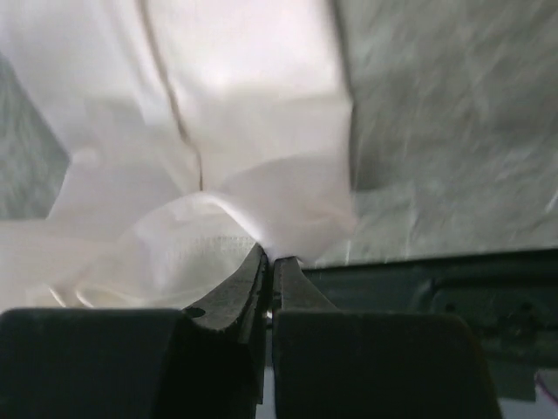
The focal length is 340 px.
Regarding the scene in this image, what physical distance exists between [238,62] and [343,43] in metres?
0.056

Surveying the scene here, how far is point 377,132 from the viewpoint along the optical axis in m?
0.181

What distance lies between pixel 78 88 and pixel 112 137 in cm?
3.8

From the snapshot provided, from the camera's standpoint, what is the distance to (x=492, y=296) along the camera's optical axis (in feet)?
0.664

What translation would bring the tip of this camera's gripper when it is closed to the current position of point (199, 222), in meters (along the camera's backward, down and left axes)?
(-0.032, -0.011, 0.041)

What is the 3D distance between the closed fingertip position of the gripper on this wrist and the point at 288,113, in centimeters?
8.0

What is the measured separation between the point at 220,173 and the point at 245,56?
0.074 metres

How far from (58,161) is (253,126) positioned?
19.6 centimetres

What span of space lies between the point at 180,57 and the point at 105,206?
0.135 metres

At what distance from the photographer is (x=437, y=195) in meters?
0.188

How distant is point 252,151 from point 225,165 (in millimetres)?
23

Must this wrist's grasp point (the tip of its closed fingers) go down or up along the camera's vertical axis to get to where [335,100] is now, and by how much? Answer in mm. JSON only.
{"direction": "up", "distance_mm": 73}

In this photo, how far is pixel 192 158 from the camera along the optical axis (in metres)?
0.225

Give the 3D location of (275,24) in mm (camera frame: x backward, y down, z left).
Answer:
(-164, -88, 5)

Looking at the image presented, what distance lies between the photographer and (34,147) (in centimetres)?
29.0

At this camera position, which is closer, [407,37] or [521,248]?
[407,37]

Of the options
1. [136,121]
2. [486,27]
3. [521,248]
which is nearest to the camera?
[486,27]

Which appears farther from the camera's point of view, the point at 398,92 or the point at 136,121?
the point at 136,121

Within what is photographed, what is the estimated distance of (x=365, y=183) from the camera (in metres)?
0.200

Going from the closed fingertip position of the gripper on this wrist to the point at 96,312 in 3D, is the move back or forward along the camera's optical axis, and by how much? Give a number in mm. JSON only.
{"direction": "back", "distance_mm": 115}

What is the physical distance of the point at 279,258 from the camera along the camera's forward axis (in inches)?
4.80

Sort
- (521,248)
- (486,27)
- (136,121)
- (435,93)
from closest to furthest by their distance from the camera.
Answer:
(486,27) → (435,93) → (521,248) → (136,121)

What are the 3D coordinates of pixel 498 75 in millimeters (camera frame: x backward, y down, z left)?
(-149, -58, -93)

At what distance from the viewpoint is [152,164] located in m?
0.241

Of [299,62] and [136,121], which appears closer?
[299,62]

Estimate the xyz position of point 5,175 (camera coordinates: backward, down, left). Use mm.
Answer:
(-331, -32, 274)

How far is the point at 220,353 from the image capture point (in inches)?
1.91
